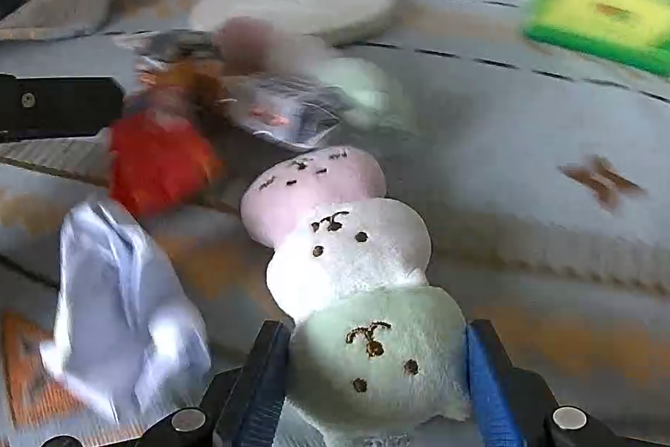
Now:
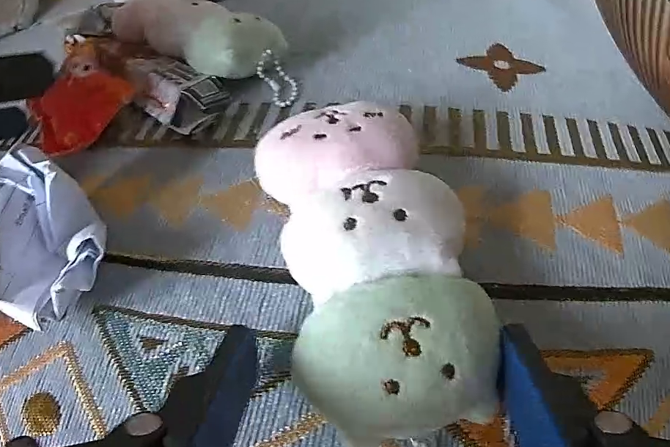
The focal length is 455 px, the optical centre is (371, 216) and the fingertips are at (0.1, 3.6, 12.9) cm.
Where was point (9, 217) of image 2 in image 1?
[86, 284]
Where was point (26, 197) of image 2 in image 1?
[107, 263]
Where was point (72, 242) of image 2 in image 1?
[155, 320]
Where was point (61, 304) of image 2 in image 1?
[144, 397]
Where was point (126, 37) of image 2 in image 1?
[235, 57]
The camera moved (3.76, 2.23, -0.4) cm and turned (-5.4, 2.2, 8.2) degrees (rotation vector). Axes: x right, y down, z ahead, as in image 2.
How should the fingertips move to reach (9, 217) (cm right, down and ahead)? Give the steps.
Same point in image 1: (86, 284)
Lens distortion: too large to triangulate
Estimated depth ≈ 12.4 cm
Right of the camera ≈ -12.9 cm
Down from the camera ≈ 0.1 cm
Offset = (right, down, depth) − fingertips = (-12.9, 0.1, 12.4) − (0.1, 3.6, 12.9) = (-13.0, -3.5, -0.5) cm
Is that point where the fingertips would close? no
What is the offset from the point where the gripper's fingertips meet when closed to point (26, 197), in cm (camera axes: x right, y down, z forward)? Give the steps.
Same point in image 1: (107, 263)
Lens distortion: too large to triangulate
Estimated depth ≈ 12.9 cm
Right of the camera ≈ -12.5 cm
Down from the camera ≈ -0.7 cm
Offset = (right, down, depth) − fingertips = (-12.5, -0.7, 12.9) − (0.1, 3.6, 12.9) = (-12.6, -4.3, 0.0) cm
Is that point where the fingertips would close? no
